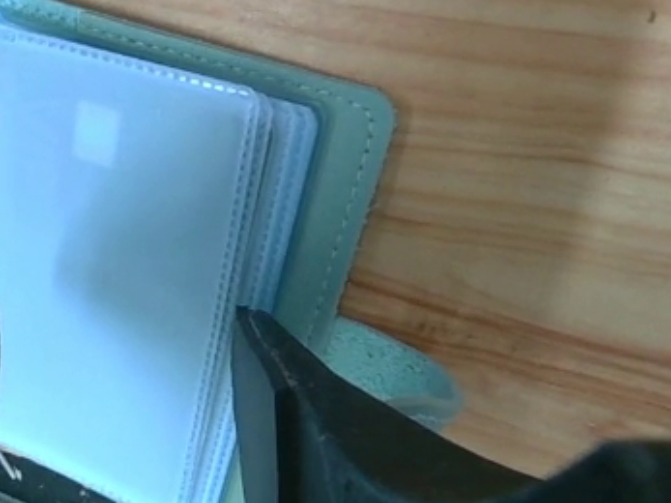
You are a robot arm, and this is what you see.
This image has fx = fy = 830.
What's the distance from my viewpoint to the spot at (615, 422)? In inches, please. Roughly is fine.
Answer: 6 inches
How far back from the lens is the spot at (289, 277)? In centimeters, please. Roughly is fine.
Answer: 15 centimeters
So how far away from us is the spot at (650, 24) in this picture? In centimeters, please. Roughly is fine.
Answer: 13 centimeters
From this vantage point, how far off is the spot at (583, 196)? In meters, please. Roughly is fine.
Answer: 0.14 meters
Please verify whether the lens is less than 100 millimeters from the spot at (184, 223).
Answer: no
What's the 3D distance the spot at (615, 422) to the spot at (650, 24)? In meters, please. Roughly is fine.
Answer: 0.06 meters
